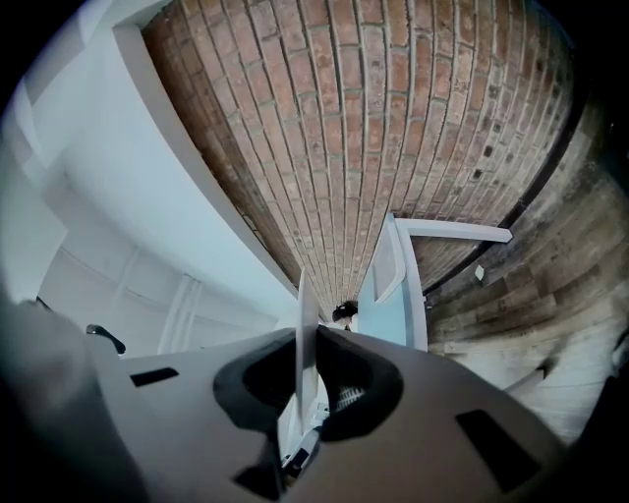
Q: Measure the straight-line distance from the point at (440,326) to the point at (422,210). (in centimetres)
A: That's roughly 119.7cm.
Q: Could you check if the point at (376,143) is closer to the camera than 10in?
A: no
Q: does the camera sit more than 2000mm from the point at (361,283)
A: no
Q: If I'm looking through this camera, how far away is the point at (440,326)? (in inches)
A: Around 40.1in.
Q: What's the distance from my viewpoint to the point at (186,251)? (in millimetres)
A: Approximately 910mm.
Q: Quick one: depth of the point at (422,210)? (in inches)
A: Maybe 21.1in.
